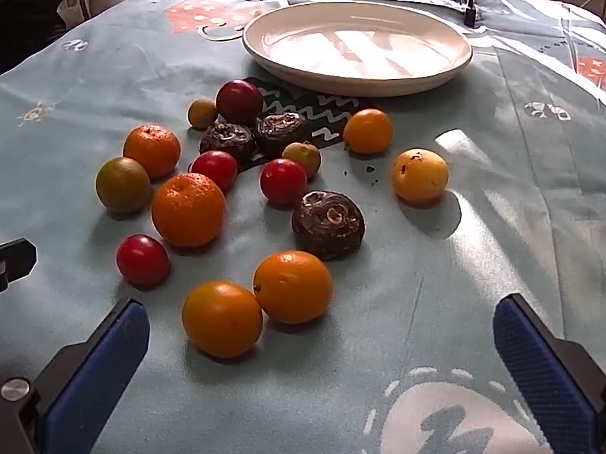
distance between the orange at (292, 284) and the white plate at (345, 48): 352 mm
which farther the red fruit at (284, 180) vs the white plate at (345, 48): the white plate
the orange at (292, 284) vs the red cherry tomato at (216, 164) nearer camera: the orange
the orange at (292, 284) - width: 39 mm
